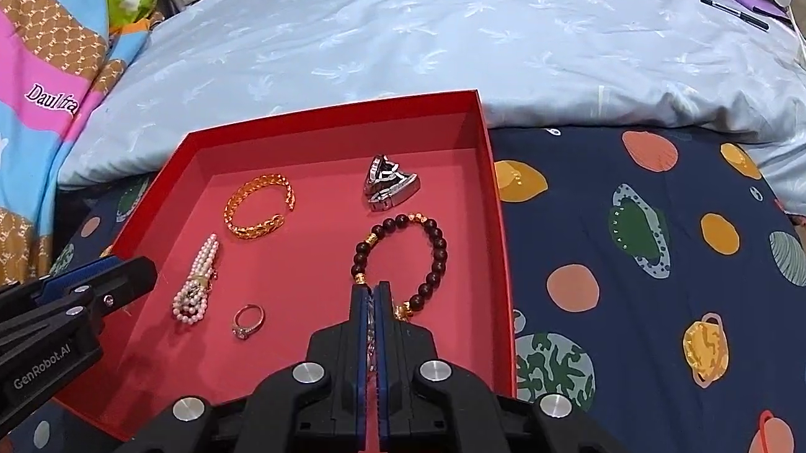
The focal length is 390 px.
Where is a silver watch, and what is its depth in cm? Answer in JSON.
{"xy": [389, 183], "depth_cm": 25.6}
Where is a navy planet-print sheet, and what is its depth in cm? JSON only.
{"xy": [648, 282], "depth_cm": 17.0}
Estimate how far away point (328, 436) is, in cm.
6.5
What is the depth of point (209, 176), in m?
0.325
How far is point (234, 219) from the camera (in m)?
0.283
